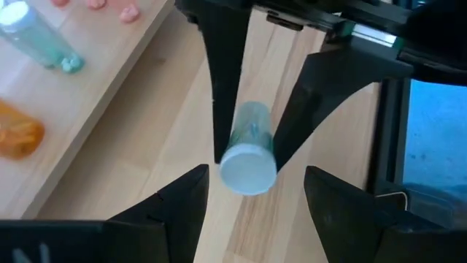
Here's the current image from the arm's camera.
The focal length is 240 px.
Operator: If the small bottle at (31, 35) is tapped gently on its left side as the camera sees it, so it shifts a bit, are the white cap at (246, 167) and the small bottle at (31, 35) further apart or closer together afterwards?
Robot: closer together
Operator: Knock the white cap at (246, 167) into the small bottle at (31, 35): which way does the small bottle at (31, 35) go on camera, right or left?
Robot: left
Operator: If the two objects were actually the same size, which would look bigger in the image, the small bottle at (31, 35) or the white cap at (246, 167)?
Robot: the white cap
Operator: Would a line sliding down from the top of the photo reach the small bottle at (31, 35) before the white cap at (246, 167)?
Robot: yes
